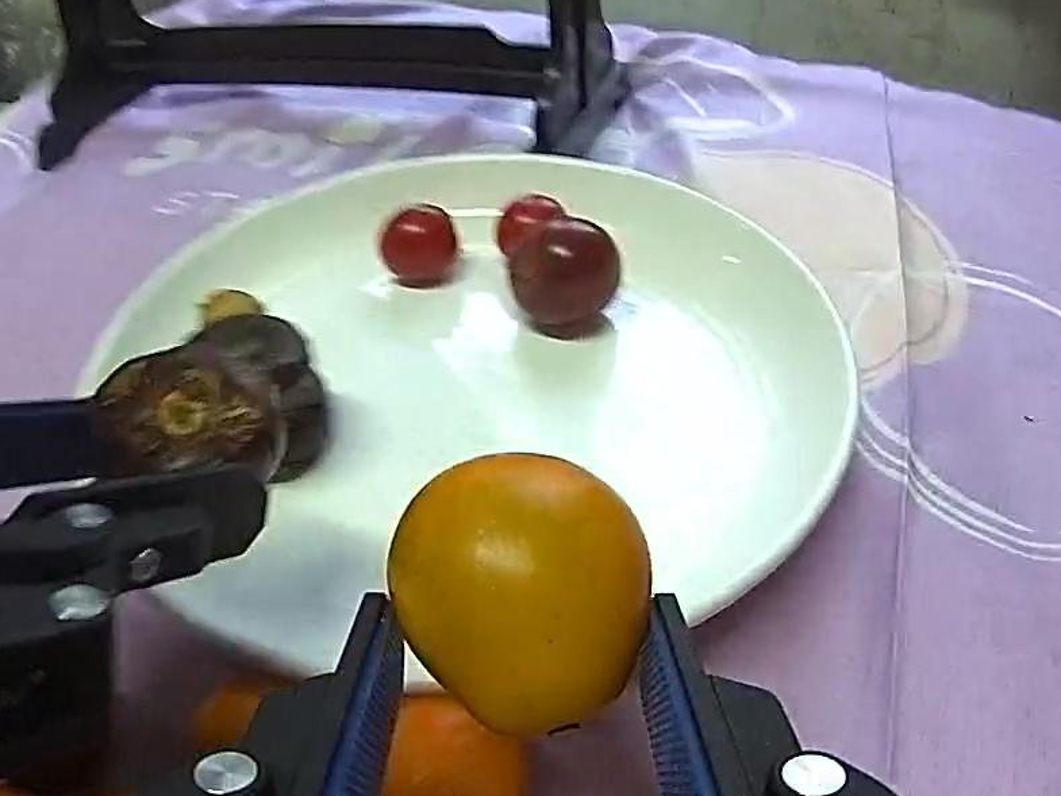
Query: Which way does the white plate at (708, 404) travel if it's shoved outward, away from the photo's middle, left or right?
1: right
2: left
Result: 1
Query: Someone facing the camera is told to glance toward the white plate at (708, 404). With 12 o'clock straight ahead, should they glance nearer 3 o'clock or 9 o'clock?
1: 3 o'clock
2: 9 o'clock
Result: 2
